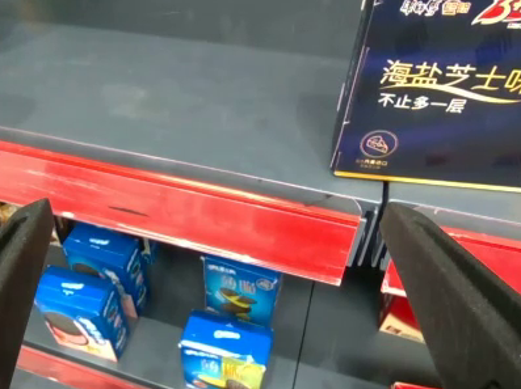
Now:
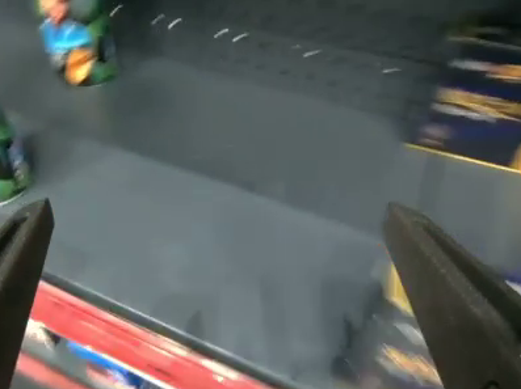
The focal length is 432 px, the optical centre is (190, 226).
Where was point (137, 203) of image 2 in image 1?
[86, 61]
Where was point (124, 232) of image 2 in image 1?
[72, 85]
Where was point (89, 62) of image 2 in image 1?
out of view
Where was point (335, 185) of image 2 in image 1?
[301, 25]
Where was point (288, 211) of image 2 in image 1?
[254, 48]
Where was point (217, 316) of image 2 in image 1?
[186, 137]
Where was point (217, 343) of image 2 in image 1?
[189, 160]
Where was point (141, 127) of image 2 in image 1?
[86, 6]
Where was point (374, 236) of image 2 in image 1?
[351, 57]
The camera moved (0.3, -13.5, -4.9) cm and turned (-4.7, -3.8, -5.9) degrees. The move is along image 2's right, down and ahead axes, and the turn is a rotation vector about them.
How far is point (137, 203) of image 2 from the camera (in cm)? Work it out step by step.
Match in image 1: (86, 61)
Lens distortion: small
Corrected for the turn = (86, 61) rotated by (4.7, 3.8, 5.9) degrees = (132, 13)
Disparity in y = 13 - 203 = -190 px
Pixels from centre = 13 - 226 = -213 px
Depth = (focal length · move down - pixels from centre · move ahead) / disparity = (432 · (-13.5) - (-213) · (-4.9)) / (-190) = (-5832 - 1043.7) / (-190) = -6875.7 / (-190) = 36.2 cm
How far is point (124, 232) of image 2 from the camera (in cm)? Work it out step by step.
Match in image 1: (72, 85)
Lens distortion: small
Corrected for the turn = (72, 85) rotated by (4.7, 3.8, 5.9) degrees = (116, 37)
Disparity in y = 37 - 232 = -195 px
Pixels from centre = 37 - 226 = -189 px
Depth = (focal length · move down - pixels from centre · move ahead) / disparity = (432 · (-13.5) - (-189) · (-4.9)) / (-195) = (-5832 - 926.1) / (-195) = -6758.1 / (-195) = 34.7 cm
